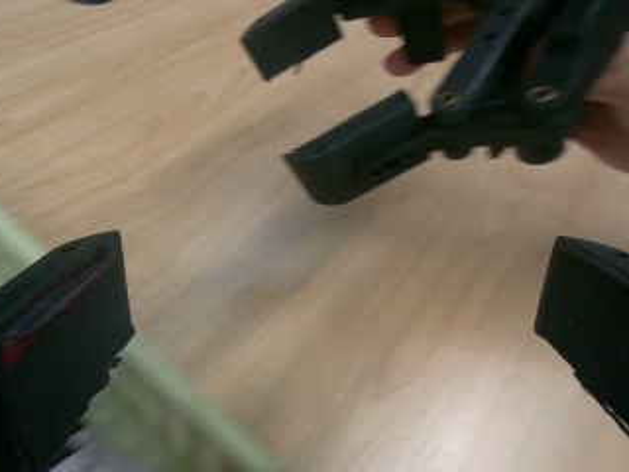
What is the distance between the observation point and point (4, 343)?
0.169 ft

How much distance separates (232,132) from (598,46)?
22.5 centimetres

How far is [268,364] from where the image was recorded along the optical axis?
21.1 cm

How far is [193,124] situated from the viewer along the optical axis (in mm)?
296

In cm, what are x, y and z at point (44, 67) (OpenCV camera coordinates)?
(-19.8, -12.3, 30.1)

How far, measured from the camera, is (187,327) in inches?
8.38

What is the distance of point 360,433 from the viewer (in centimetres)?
20.1

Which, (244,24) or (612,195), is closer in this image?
(612,195)

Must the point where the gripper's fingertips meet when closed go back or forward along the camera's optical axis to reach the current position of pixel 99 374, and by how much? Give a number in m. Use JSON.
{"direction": "back", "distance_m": 0.042}

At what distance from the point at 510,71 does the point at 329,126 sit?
0.668 feet

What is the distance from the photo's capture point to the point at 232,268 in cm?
23.7

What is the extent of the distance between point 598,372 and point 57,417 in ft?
0.302

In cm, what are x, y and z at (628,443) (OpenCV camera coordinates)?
(16.1, 10.7, 22.6)

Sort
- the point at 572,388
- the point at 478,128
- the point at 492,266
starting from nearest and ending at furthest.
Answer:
the point at 478,128 → the point at 572,388 → the point at 492,266

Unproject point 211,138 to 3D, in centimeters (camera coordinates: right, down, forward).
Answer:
(-7.2, -6.7, 29.2)

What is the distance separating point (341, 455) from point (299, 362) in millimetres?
46

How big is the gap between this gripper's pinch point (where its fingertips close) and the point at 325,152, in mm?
33

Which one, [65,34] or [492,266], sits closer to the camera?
[492,266]

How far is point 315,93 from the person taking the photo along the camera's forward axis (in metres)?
0.343

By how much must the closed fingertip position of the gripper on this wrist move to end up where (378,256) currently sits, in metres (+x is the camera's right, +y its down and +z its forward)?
(0.035, 0.005, 0.149)

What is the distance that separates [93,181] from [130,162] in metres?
0.026

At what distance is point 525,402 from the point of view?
0.228 m

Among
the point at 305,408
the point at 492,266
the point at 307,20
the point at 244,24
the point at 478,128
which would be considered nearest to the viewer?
the point at 478,128

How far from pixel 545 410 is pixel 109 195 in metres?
0.270

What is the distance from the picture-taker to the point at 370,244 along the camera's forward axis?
267mm

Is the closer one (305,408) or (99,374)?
(99,374)

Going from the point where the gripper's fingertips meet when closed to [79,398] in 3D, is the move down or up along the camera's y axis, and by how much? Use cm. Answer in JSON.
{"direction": "down", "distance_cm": 1.9}
